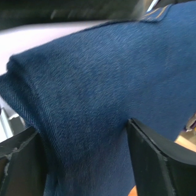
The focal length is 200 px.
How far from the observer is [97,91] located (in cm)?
12.1

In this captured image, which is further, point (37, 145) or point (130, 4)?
point (37, 145)

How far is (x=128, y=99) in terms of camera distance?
0.456ft

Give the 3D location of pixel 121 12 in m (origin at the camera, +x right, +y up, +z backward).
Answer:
(0.005, 0.019, -0.045)

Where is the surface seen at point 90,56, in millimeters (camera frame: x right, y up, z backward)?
(-5, 25, -120)

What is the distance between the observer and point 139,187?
0.102 m

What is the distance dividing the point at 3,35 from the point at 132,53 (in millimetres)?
451

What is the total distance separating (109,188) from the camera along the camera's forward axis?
0.163 metres

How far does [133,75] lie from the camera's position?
138 mm

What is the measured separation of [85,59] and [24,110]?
0.046 m

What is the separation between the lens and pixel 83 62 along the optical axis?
11.7 cm

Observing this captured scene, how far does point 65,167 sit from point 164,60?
0.110 m

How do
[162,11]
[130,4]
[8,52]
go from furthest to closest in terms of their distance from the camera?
1. [8,52]
2. [162,11]
3. [130,4]

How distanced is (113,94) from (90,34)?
41mm

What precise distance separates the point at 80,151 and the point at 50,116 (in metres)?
0.032

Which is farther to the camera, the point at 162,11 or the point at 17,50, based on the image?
the point at 17,50

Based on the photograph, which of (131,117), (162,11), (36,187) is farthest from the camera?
(162,11)

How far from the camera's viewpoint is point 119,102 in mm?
133

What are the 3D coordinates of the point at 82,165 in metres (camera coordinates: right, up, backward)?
(-0.010, -0.044, -0.126)

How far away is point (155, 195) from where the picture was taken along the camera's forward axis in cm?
7.8

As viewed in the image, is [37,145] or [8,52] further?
[8,52]

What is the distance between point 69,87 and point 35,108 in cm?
2.2

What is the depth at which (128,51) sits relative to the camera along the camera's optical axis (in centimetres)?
13.5
